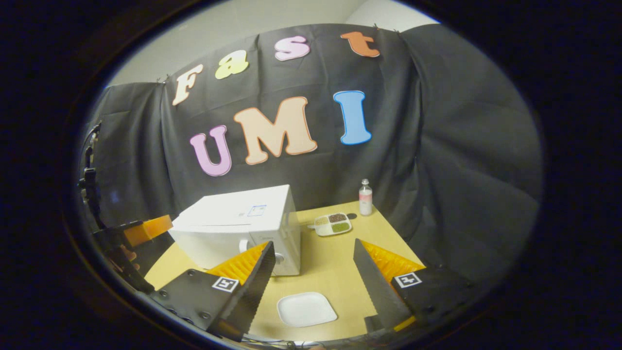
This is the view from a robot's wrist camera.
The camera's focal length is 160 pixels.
* **pixel (390, 171) camera distance:** 768 mm
* **Distance (pixel (390, 171), pixel (377, 134)):** 242 mm
* **pixel (434, 198) distance from lens:** 646 mm
* **distance pixel (215, 114) to pixel (220, 201):** 547 mm
* **dist pixel (428, 113) to pixel (367, 87):** 367 mm
* **pixel (215, 114) observed depth:** 662 mm
